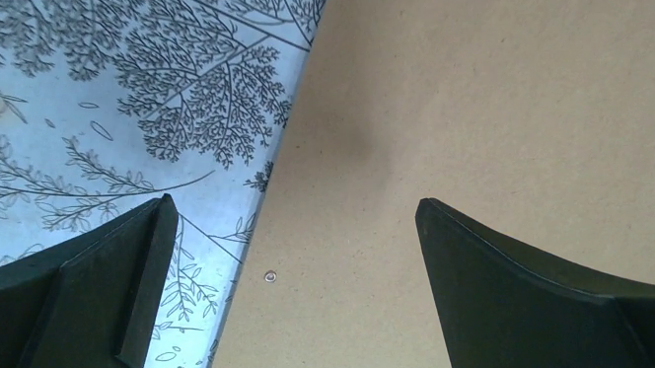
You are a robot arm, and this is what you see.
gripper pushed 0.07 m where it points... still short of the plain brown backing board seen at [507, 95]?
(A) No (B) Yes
A
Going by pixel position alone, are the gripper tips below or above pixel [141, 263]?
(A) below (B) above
B
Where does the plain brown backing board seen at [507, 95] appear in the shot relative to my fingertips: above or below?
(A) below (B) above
B
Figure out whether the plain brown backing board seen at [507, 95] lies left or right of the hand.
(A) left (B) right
B
